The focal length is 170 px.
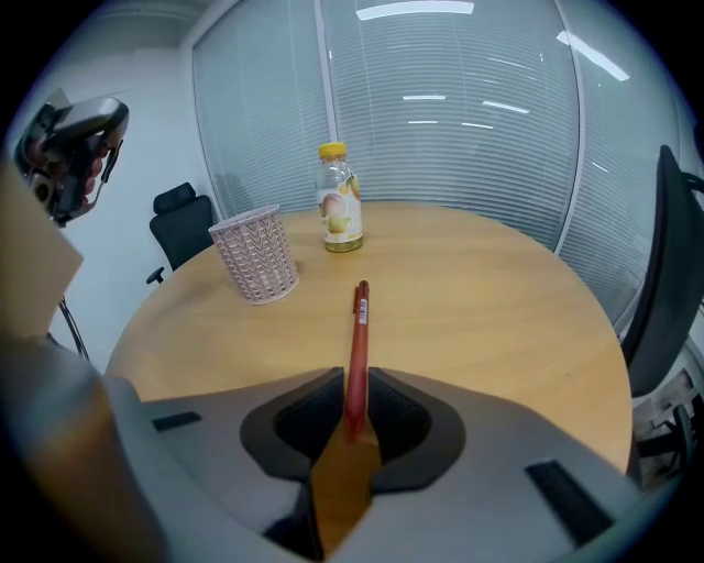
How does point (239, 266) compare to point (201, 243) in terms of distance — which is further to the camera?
point (201, 243)

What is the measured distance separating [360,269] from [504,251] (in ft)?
0.917

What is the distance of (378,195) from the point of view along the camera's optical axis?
72.2 cm

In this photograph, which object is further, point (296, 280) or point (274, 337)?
point (296, 280)

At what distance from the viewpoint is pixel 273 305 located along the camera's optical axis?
0.622ft

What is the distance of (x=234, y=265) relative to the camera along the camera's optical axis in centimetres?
15.9

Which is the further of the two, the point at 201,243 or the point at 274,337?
the point at 201,243

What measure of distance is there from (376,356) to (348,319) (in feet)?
0.163

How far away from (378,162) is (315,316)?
0.759 m

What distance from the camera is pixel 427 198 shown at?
0.654 metres

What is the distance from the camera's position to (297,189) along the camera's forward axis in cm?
82.5

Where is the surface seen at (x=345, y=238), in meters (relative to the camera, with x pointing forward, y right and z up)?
(0.270, -0.014, 0.081)

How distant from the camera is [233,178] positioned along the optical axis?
0.889 m

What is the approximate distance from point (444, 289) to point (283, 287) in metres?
0.197

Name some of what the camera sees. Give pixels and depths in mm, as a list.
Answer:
- red pen [359,324]: 142 mm

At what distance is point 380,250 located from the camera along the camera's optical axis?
282mm

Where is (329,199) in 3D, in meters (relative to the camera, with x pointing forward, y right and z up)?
(0.232, -0.037, 0.131)

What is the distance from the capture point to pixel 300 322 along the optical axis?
0.537 ft
